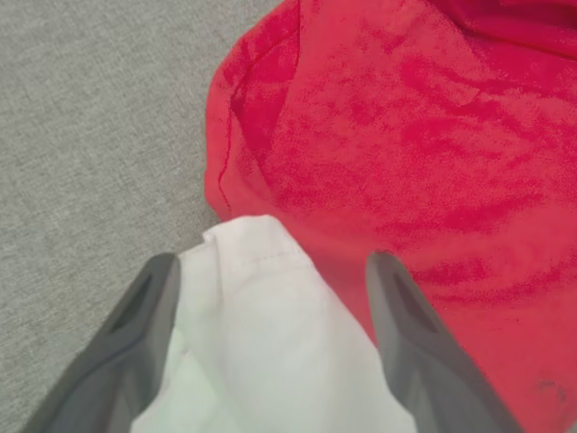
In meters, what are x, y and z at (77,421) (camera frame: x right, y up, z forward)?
(-0.030, -0.030, 0.066)

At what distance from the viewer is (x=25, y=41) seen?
0.21m

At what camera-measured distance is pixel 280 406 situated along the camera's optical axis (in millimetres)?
139

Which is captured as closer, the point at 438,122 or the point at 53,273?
the point at 53,273

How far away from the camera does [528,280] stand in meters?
0.19

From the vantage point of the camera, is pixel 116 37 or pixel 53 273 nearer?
pixel 53 273

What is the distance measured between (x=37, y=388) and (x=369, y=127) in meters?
0.16

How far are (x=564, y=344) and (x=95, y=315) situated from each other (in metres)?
0.17

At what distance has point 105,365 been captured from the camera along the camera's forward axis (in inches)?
2.91

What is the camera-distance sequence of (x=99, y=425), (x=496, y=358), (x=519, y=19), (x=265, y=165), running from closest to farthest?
1. (x=99, y=425)
2. (x=496, y=358)
3. (x=265, y=165)
4. (x=519, y=19)

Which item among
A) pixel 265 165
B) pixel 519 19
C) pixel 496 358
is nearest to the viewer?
pixel 496 358

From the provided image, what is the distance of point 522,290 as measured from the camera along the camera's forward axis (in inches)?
7.24

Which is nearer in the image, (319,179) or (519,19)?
(319,179)

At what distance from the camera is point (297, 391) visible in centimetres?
13.9

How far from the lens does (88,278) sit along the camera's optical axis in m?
0.17

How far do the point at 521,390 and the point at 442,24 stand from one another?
6.41 inches

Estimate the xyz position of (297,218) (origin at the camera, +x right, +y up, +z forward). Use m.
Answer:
(0.003, -0.001, 0.187)

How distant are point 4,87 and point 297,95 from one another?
12.7 cm

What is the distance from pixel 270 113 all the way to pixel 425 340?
0.476 feet

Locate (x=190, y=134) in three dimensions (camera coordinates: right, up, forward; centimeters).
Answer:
(-4.2, 3.5, 20.2)

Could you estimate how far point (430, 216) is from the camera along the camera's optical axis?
197 mm

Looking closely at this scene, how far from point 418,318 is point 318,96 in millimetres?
140

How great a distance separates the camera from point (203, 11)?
0.23m
